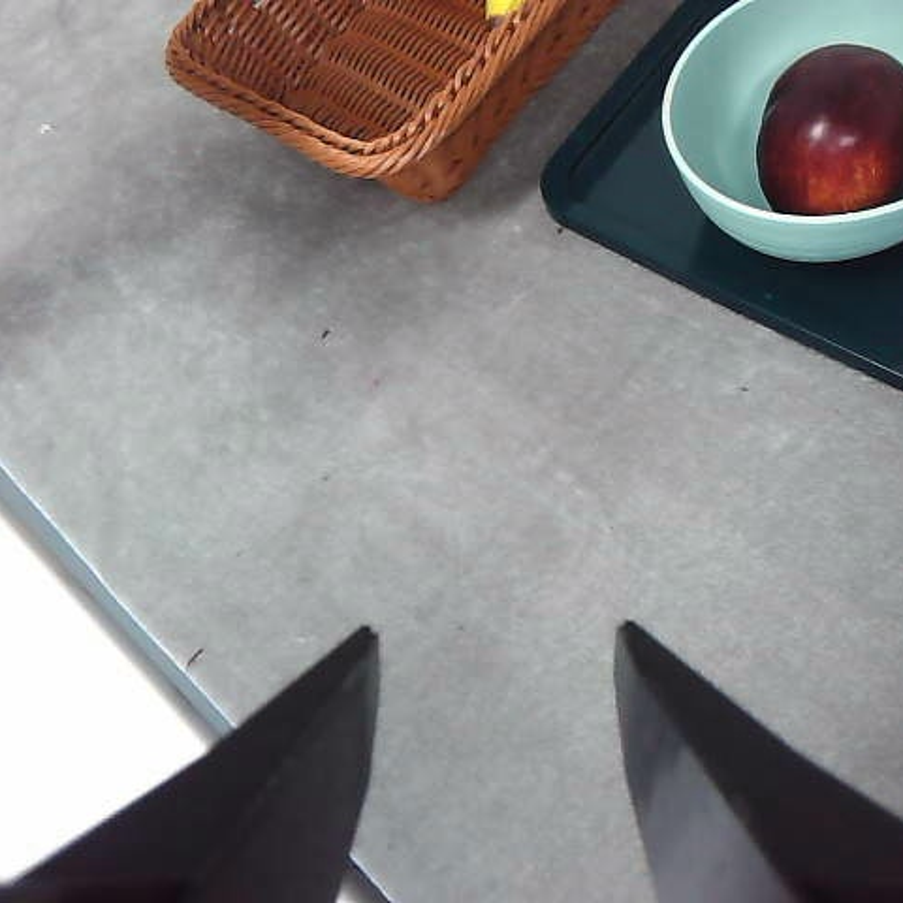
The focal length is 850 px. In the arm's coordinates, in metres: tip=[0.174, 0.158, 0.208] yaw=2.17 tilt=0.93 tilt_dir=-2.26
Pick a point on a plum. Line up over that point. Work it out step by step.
Plum: pixel (841, 128)
Spot straight below the gripper: (687, 806)
Gap right in the image ≈ 0.085 m
Gap up in the image ≈ 0.211 m
Image right, in the arm's axes = (cos(yaw), sin(yaw)) = (cos(2.17), sin(2.17)) = (-0.564, 0.826)
Image up, in the arm's axes = (-sin(yaw), cos(yaw)) = (-0.826, -0.564)
Move = gap right × image right + gap up × image up = 0.085 × (-0.564, 0.826) + 0.211 × (-0.826, -0.564) = (-0.222, -0.049) m
Goal = tip + move = (0.174, 0.158) + (-0.222, -0.049) = (-0.048, 0.109) m
Distance to move = √((-0.222)² + (-0.049)²) = 0.227 m
Already lined up (within 0.02 m)? 0.227 ≥ 0.02, so no
